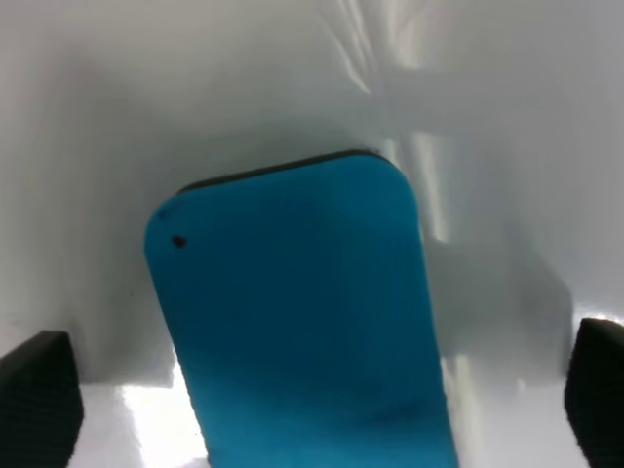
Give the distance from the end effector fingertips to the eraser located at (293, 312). 20 millimeters
